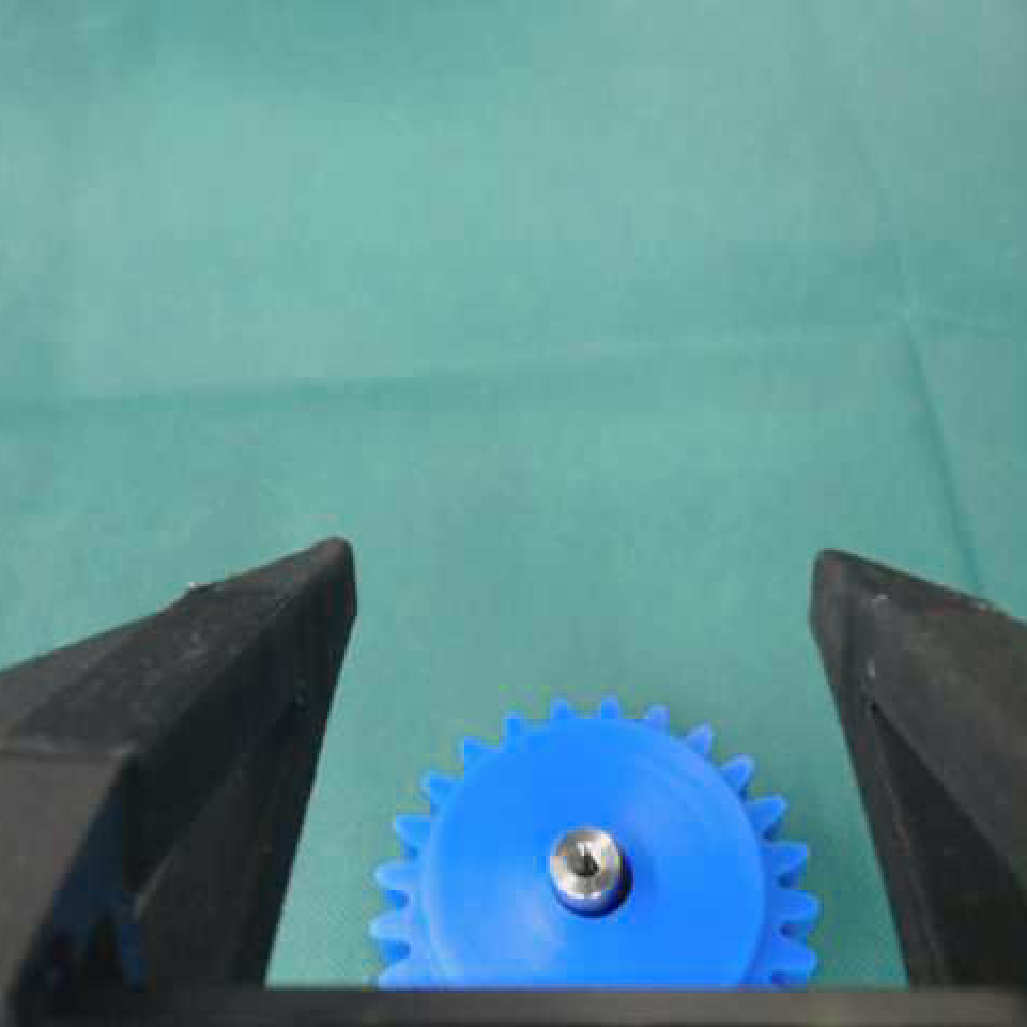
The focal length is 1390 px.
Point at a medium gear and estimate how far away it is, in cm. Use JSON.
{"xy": [484, 878], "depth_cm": 23.6}
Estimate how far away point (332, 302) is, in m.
0.354
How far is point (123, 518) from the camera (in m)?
0.322
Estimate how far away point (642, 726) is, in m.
0.249
